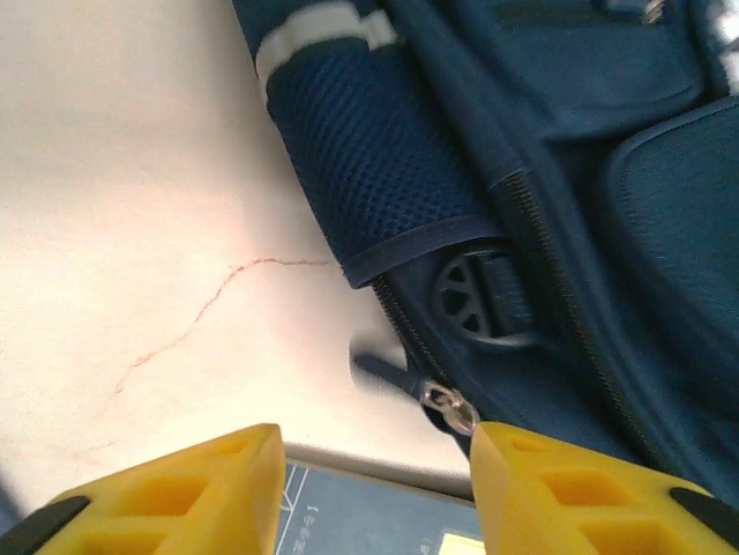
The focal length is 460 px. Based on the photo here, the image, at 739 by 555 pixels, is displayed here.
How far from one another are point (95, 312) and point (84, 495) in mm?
116

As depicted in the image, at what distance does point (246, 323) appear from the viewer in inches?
7.38

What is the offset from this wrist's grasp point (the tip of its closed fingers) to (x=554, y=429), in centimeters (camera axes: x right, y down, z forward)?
(5.0, 0.9, 3.4)

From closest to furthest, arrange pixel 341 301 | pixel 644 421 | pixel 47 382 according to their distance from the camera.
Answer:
1. pixel 644 421
2. pixel 47 382
3. pixel 341 301

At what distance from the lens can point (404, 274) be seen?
0.128 meters

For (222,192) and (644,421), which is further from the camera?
(222,192)

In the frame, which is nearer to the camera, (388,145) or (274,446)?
(274,446)

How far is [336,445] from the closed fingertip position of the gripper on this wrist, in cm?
11.8

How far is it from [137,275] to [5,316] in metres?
0.043

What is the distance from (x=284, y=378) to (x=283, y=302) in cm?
3.2

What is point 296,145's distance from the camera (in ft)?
0.446

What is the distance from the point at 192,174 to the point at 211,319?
0.191 feet

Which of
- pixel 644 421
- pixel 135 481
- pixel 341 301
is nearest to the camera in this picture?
pixel 135 481

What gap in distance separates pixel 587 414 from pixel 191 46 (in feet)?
0.637

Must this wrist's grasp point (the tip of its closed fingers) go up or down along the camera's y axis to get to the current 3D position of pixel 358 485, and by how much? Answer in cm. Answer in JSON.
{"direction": "down", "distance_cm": 5.7}

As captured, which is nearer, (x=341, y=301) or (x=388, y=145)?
(x=388, y=145)

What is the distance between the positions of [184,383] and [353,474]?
0.084 m

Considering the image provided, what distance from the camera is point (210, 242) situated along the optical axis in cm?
18.2

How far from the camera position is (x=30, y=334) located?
155mm

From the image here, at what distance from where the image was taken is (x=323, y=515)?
190 mm

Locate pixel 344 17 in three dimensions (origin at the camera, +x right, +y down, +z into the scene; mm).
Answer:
(-8, -76, 134)

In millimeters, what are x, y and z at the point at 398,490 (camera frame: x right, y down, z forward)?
(13, 97, 203)

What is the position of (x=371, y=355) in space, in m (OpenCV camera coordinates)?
(0.000, 0.037, 0.211)

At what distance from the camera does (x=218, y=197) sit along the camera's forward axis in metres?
0.183

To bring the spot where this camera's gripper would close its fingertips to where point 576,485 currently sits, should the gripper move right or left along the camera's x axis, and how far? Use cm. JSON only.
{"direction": "right", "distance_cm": 3.1}

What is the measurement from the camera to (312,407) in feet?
0.651

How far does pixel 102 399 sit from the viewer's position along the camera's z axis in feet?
0.538
